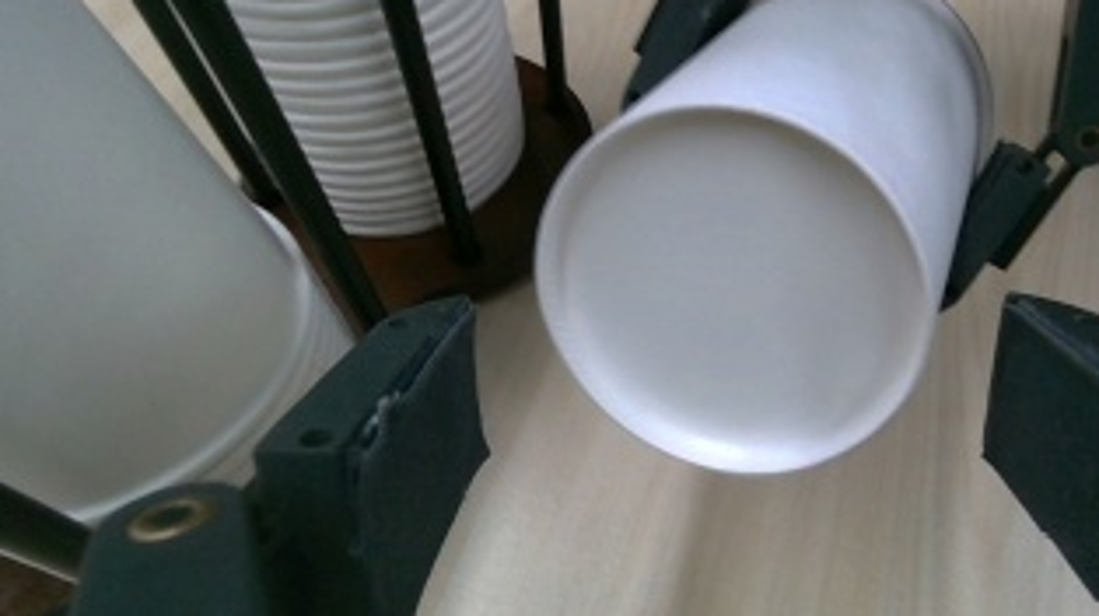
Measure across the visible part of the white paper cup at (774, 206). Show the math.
Real span ≈ 4.9 cm
Edge pixels: (666, 81), (918, 372)
Span in pixels = √((918 − 666)² + (372 − 81)²) = 385 px
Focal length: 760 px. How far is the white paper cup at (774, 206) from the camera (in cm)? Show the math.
Distance from the camera = focal length × real span ÷ span in pixels = 760 × 4.9 ÷ 385 = 9.7 cm
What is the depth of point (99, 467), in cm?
11.8
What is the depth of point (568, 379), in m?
0.202
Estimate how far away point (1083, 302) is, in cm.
22.0
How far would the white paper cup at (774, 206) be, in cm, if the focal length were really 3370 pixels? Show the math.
Distance from the camera = focal length × real span ÷ span in pixels = 3370 × 4.9 ÷ 385 = 42.9 cm
